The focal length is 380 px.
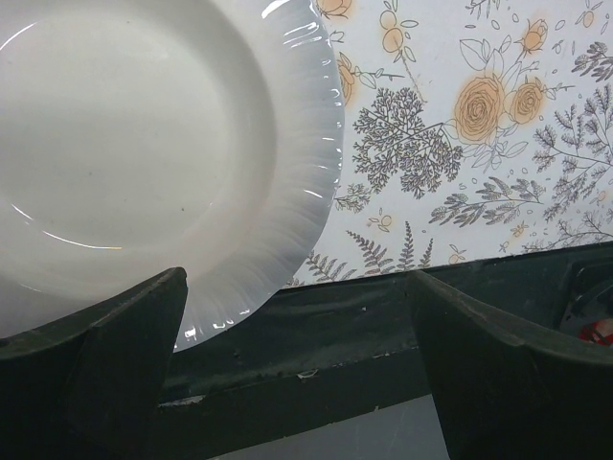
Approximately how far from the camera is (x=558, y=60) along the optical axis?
0.245 metres

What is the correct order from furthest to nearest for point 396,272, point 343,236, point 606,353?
point 396,272
point 343,236
point 606,353

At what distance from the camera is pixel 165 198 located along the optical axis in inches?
6.69

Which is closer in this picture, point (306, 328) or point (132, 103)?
point (132, 103)

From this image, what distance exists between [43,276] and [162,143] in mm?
73

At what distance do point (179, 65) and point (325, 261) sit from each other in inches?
5.20

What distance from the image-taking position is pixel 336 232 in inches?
8.86

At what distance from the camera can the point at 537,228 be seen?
298mm

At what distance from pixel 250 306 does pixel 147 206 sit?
2.57 inches

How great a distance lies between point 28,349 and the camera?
0.069 metres

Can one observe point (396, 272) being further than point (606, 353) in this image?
Yes

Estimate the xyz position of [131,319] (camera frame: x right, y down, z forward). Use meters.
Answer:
(-0.045, 0.023, 0.102)

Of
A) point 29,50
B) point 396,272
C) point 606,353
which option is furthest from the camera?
point 396,272

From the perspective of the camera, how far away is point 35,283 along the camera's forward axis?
0.151 m

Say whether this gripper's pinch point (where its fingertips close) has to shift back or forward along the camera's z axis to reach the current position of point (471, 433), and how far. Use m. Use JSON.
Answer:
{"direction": "back", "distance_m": 0.054}

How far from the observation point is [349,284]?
24.6cm

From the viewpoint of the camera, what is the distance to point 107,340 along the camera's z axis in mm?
89

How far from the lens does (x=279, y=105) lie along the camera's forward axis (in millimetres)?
155

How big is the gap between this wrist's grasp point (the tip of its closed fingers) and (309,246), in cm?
2.9

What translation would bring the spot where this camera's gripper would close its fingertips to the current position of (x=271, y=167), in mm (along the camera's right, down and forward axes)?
(-11, -47, 17)

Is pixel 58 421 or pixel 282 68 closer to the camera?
pixel 58 421

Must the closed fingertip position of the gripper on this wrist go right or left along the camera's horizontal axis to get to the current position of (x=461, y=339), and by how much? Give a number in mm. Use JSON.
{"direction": "right", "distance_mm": 46}

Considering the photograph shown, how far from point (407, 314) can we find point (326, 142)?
0.167 m

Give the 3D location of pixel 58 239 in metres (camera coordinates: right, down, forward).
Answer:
(-0.101, 0.002, 0.157)

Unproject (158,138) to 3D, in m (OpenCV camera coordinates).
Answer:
(-0.060, -0.041, 0.160)

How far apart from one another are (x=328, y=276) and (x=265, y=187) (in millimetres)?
86

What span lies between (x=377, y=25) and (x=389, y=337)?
0.671 ft
